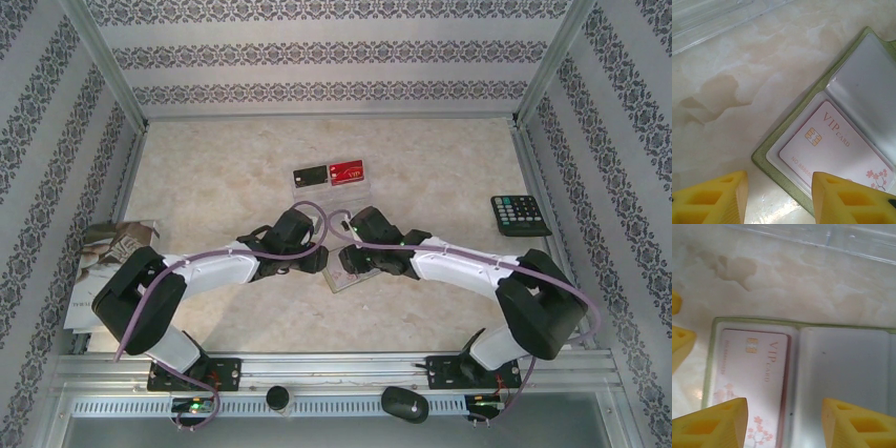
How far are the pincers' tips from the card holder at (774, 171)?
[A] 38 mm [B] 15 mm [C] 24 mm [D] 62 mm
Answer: A
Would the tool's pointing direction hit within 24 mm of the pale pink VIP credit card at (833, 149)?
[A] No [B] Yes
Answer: A
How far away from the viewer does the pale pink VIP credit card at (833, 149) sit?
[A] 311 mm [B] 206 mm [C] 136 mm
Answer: C
